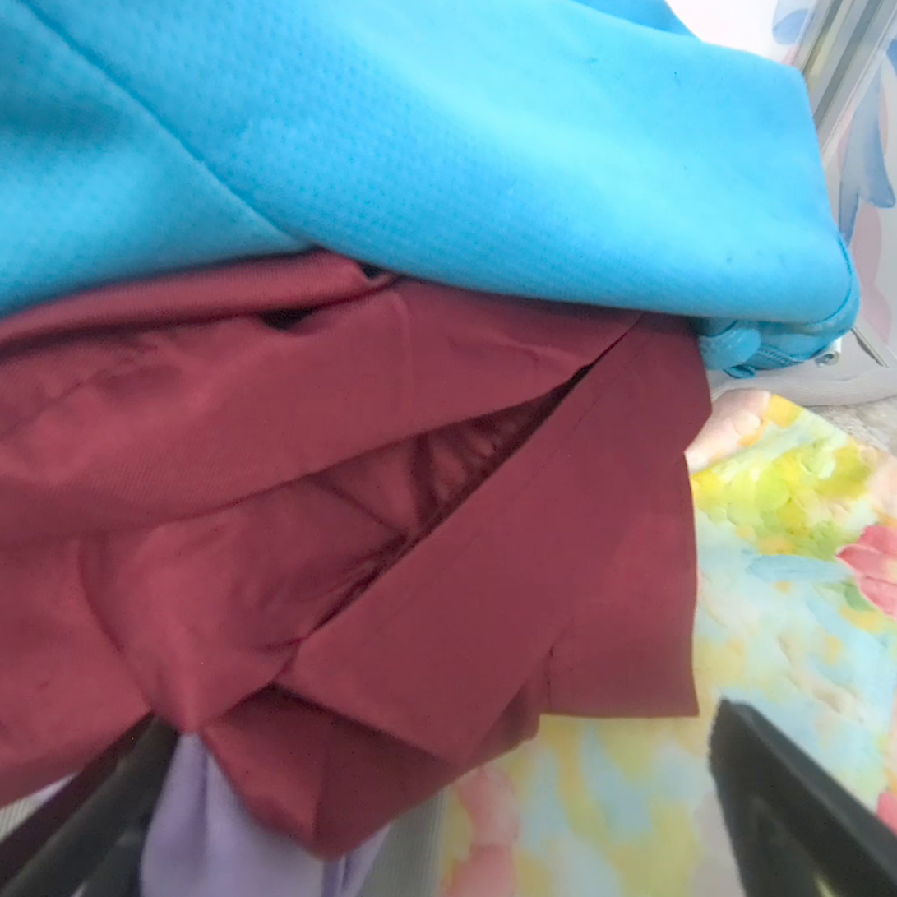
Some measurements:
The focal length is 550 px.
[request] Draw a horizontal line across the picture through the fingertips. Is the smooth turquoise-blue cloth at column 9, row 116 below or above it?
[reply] Above
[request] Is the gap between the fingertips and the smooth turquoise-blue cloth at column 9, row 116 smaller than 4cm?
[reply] No
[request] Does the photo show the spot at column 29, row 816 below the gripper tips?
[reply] Yes
